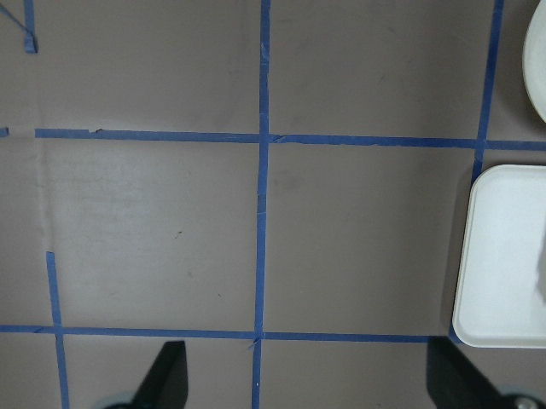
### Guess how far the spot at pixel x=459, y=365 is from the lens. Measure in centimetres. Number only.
12

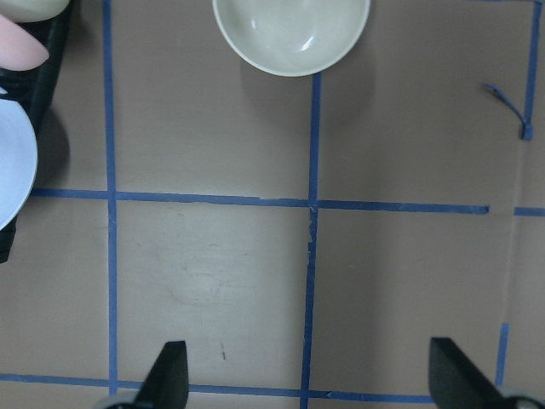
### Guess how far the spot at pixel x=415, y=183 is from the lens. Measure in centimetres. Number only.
46

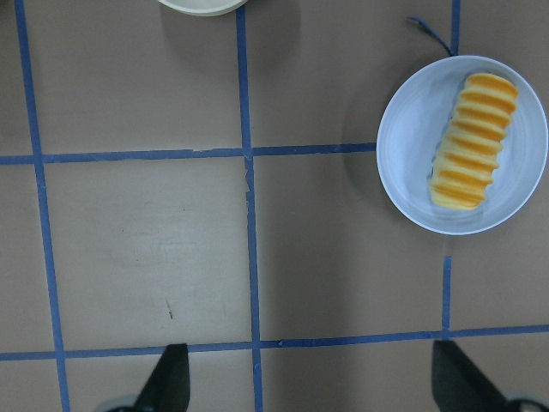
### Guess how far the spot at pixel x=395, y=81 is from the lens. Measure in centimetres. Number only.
46

